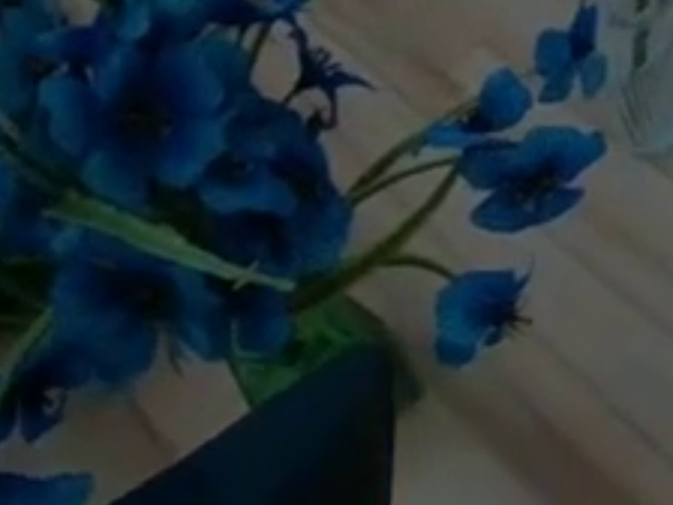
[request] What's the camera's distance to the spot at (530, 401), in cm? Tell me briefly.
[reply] Roughly 42.4 cm.
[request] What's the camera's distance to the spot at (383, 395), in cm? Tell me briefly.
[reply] Roughly 9.7 cm.
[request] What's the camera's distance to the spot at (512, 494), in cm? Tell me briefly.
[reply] Roughly 41.2 cm.
